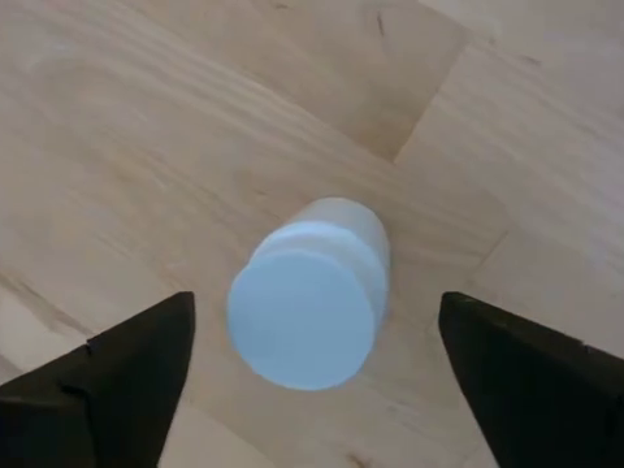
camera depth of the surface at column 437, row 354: 166 millimeters
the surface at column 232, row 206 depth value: 168 millimeters
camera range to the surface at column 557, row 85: 139 millimeters
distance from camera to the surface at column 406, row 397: 172 millimeters
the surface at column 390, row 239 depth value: 159 millimeters
